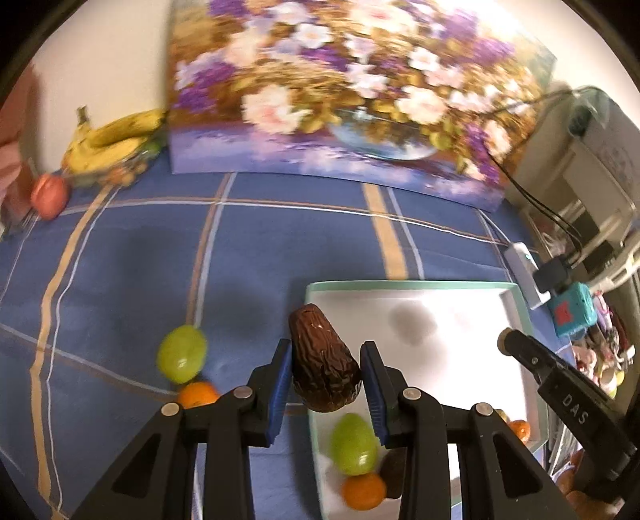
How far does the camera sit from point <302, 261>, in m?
0.254 meters

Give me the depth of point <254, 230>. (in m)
0.263 meters

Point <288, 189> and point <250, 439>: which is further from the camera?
point <288, 189>

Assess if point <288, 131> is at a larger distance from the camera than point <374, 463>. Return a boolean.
true

